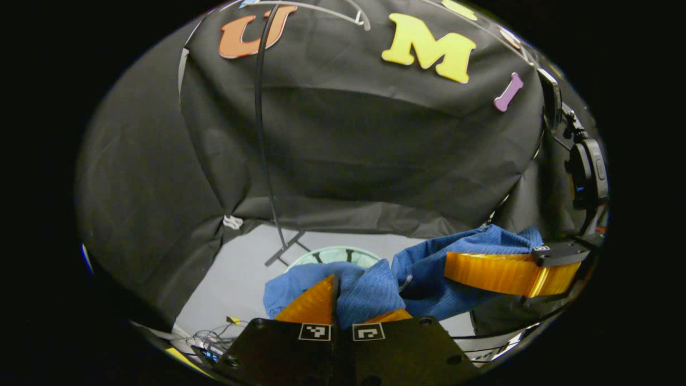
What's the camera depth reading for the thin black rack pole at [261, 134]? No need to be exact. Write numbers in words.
forty-three centimetres

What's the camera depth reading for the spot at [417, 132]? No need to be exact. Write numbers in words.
fifty-eight centimetres

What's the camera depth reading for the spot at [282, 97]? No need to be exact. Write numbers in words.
fifty centimetres

